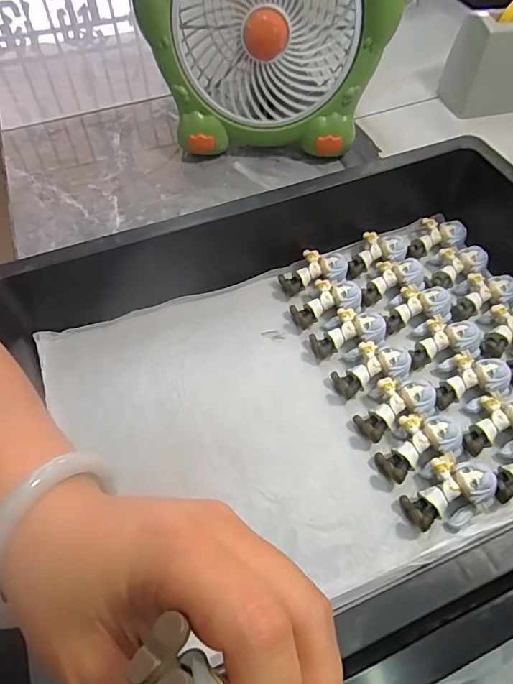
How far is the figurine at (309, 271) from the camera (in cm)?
43.0
